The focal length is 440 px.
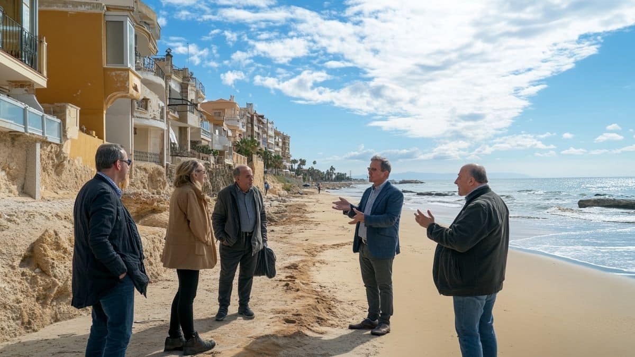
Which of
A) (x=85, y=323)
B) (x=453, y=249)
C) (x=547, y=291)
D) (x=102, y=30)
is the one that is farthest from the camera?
(x=102, y=30)

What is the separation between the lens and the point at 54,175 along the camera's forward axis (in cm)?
1103

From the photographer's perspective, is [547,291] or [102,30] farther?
[102,30]

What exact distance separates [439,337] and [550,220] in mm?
21565

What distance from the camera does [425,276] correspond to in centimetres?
864

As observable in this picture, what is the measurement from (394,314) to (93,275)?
162 inches

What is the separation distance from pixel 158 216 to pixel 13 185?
3176mm

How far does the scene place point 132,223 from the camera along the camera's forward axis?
3111 millimetres

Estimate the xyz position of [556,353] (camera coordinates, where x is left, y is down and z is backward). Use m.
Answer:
(-2.66, 1.94, -4.86)

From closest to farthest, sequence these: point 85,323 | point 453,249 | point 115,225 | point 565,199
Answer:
point 115,225 → point 453,249 → point 85,323 → point 565,199

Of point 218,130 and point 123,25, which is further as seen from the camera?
point 218,130

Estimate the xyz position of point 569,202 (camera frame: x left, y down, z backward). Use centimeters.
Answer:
(-2389, 231, -4150)

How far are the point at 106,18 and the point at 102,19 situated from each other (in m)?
0.12

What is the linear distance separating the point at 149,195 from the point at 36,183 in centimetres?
297

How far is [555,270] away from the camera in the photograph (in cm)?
977

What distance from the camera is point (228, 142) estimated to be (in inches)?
1923

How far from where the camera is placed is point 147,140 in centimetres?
2548

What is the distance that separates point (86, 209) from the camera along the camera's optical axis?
2.84 meters

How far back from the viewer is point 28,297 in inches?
182

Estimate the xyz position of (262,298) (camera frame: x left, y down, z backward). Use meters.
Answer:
(0.76, 1.67, -6.09)

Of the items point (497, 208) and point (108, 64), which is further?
point (108, 64)

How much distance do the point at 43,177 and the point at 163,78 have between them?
1783 cm

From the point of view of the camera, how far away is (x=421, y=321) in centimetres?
564
